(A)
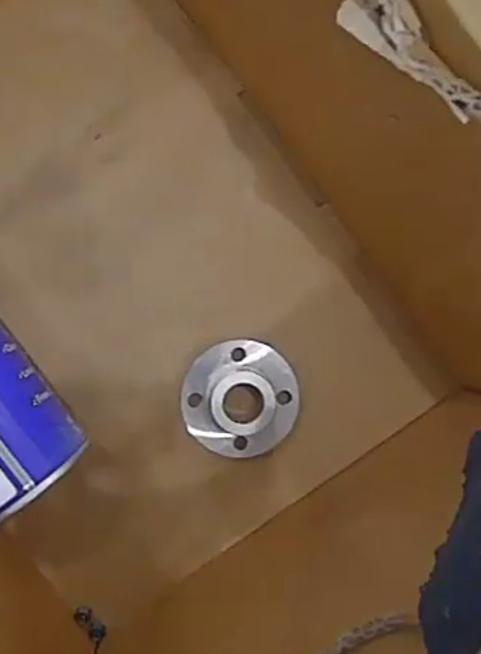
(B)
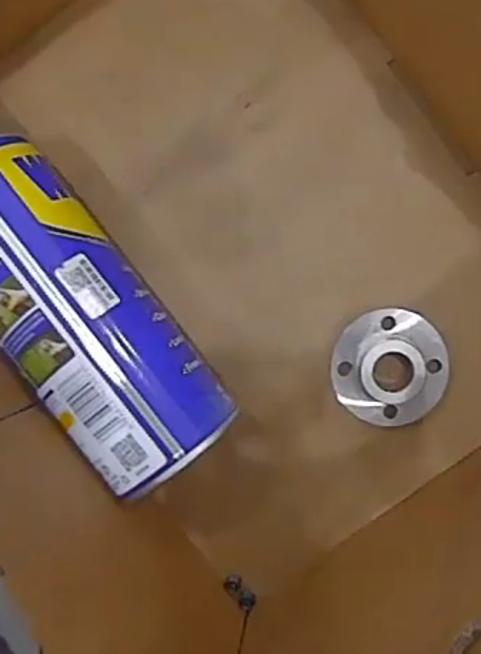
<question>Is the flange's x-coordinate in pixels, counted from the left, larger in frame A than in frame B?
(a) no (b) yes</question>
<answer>(a) no</answer>
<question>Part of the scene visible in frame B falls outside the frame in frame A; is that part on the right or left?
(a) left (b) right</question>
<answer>(a) left</answer>
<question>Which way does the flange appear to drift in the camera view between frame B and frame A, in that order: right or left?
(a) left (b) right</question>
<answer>(a) left</answer>
